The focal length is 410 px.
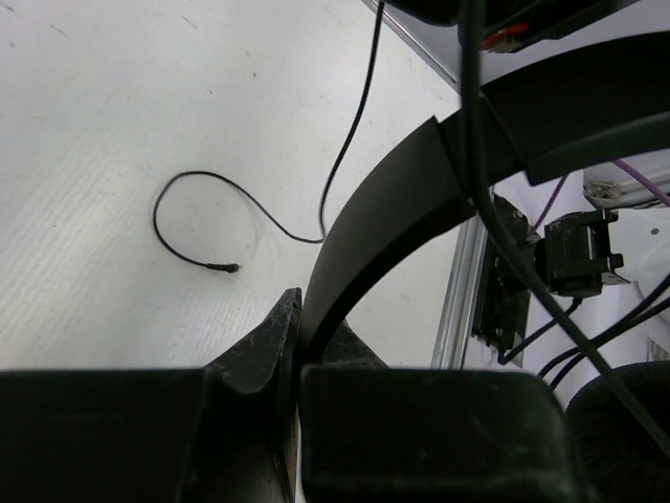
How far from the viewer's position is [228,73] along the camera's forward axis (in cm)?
37.0

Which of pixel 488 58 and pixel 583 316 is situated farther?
pixel 583 316

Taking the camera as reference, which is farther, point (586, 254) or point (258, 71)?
point (586, 254)

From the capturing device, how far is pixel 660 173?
0.65m

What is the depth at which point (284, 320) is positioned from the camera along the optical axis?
111 mm

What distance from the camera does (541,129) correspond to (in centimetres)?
5.9

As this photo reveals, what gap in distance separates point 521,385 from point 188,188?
0.33 metres

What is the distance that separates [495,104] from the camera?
0.07 m

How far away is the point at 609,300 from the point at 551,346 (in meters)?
0.21

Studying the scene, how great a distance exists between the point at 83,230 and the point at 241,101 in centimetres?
17.7

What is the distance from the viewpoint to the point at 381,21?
1.634 ft

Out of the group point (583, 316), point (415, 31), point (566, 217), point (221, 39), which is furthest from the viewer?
point (583, 316)

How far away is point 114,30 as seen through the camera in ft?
1.05

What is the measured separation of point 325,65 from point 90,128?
247 millimetres

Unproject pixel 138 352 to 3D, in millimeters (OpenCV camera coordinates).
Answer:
(-134, 69, 290)

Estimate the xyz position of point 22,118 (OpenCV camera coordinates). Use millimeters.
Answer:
(-206, -92, 275)

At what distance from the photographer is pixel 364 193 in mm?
85

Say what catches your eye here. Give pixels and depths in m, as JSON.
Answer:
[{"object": "headband", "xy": [387, 199], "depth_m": 0.075}]
